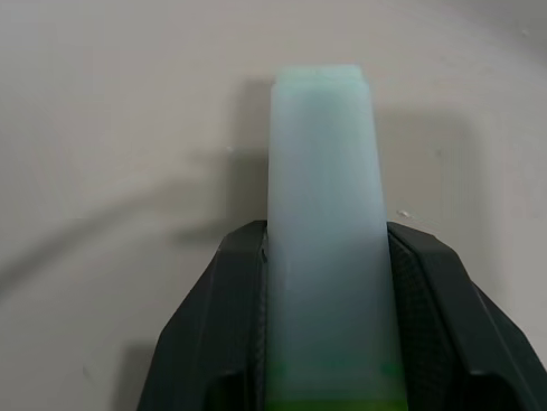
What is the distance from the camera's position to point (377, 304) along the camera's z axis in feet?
0.265

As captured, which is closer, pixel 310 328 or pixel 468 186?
pixel 310 328

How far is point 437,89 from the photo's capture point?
121 millimetres

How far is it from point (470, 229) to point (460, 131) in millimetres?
28

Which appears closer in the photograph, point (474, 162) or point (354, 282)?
point (354, 282)

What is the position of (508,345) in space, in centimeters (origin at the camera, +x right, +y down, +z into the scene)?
(3.3, 2.0, 6.0)

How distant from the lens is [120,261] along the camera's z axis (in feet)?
0.351

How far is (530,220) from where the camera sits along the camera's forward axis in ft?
0.355

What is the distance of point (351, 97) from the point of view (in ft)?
0.349

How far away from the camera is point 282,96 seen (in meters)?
0.109

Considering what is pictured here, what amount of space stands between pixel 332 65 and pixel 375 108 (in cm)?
1.8

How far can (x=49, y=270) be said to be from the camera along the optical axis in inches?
4.20

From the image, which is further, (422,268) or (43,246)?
(43,246)

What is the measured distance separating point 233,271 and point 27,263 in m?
0.063

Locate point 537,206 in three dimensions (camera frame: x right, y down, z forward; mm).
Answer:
(68, 0, 110)

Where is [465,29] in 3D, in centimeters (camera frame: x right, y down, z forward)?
(5.9, -5.4, 13.1)

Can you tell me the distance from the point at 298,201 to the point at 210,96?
0.150ft

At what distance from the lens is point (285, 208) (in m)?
0.093

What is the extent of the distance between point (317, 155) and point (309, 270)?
28mm

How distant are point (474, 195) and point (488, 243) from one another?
13 millimetres

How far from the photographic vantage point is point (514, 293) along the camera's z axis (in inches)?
3.96
